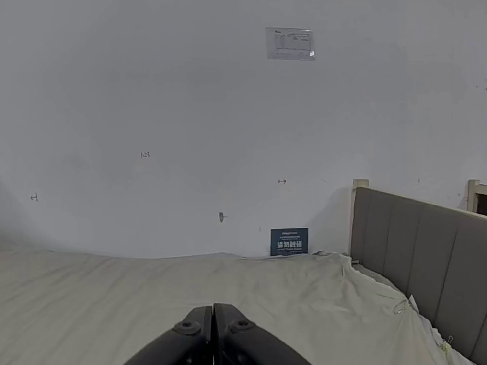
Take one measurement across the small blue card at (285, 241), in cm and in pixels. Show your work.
Real size ≈ 17.8 cm
Edge pixels: (270, 242), (308, 241)
Size in pixels = √((308 − 270)² + (242 − 241)²) = 38 px
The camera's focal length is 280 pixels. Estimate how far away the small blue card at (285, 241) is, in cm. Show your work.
Depth = focal length × real size / size in pixels = 280 × 17.8 / 38 = 131.2 cm
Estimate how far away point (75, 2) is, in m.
1.148
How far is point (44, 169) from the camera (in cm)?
124.4
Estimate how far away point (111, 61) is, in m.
1.180
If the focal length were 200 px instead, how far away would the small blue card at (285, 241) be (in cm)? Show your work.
Depth = focal length × real size / size in pixels = 200 × 17.8 / 38 = 93.7 cm
